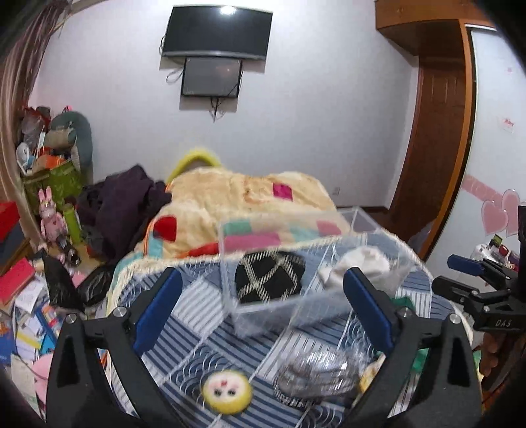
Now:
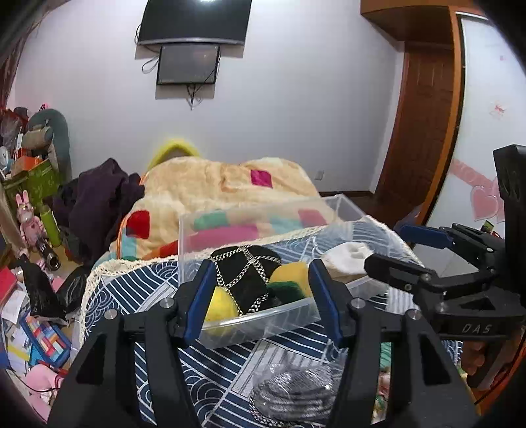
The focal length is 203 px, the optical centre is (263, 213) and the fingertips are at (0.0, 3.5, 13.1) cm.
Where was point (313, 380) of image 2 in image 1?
[331, 362]
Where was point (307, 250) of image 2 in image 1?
[326, 255]
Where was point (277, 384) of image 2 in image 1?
[300, 365]
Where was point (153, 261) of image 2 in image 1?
[186, 260]
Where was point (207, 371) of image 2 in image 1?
[235, 356]
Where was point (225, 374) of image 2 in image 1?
[252, 359]
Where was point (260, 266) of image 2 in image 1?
[287, 267]
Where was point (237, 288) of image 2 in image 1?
[267, 285]
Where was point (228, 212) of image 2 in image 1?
[252, 221]
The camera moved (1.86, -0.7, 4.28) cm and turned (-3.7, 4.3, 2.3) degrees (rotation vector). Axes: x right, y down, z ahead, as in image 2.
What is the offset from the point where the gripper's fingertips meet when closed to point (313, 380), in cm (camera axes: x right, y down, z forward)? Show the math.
Same point in image 1: (331, 362)
Lens distortion: too large to triangulate
Depth: about 12.9 cm
Right of the camera: about 4.4 cm
Down from the camera: about 14.7 cm
From the fingertips = (right, down, depth) - fingertips = (4.4, 14.7, 12.9) - (0.0, 3.5, 13.1) = (4.4, 11.2, -0.2) cm
If I closed now, would that point be between the fingertips? no
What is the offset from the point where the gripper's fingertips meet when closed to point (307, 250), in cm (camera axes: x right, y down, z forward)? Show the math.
Same point in image 1: (326, 255)
Lens distortion: too large to triangulate
Depth: about 31.3 cm
Right of the camera: about 7.0 cm
Down from the camera: about 5.9 cm
From the fingertips = (right, down, depth) - fingertips = (7.0, 5.9, 31.3) - (0.0, 3.5, 13.1) = (7.0, 2.4, 18.2) cm
If I closed now, would that point be between the fingertips? no
